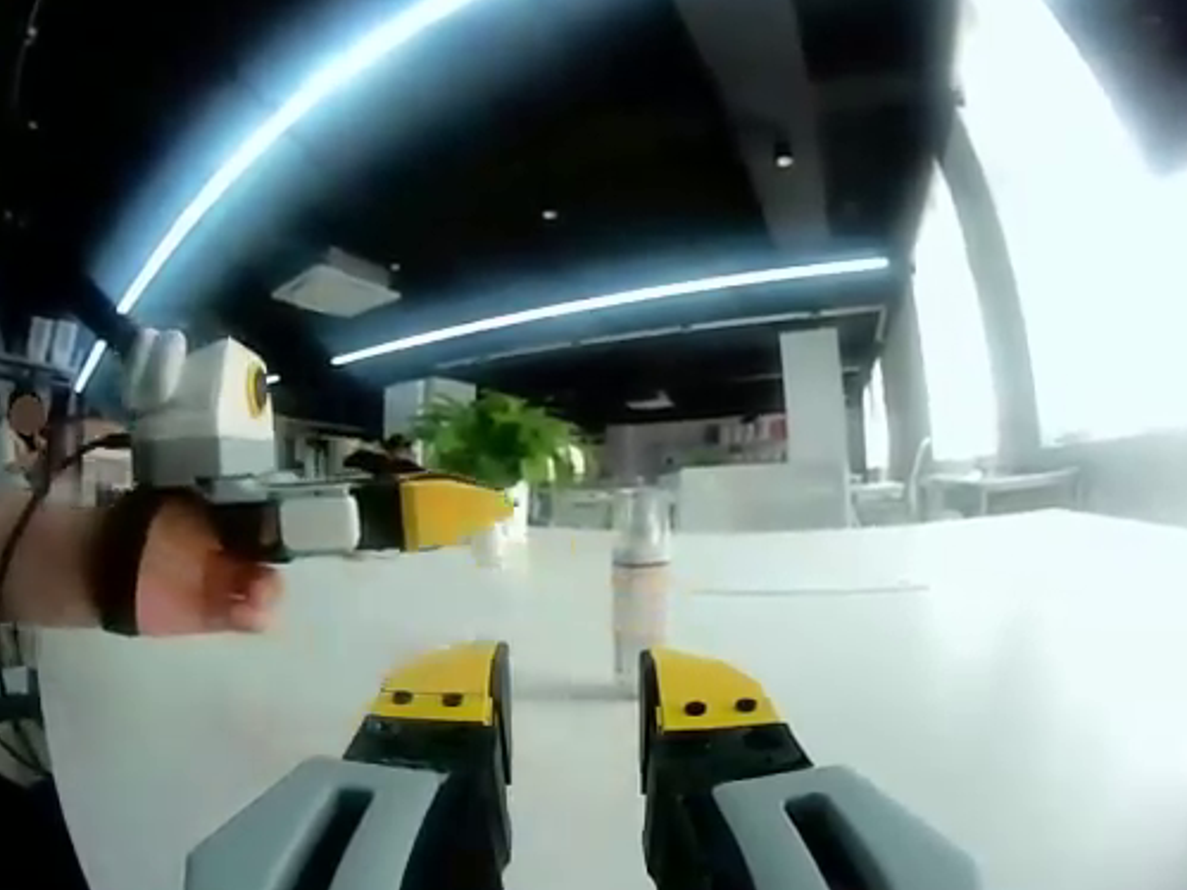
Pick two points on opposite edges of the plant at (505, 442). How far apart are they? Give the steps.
Actual size ≈ 32.3 cm
Edges: (418, 417), (569, 460)
Apparent size = √((569 − 418)² + (460 − 417)²) = 157 px
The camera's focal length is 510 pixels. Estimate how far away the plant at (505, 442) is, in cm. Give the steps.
Distance = focal length × actual size ÷ apparent size = 510 × 32.3 ÷ 157 = 104.9 cm
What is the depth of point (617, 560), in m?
0.286
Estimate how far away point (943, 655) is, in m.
0.248
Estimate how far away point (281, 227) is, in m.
2.995
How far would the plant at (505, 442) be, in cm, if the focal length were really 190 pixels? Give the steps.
Distance = focal length × actual size ÷ apparent size = 190 × 32.3 ÷ 157 = 39.1 cm
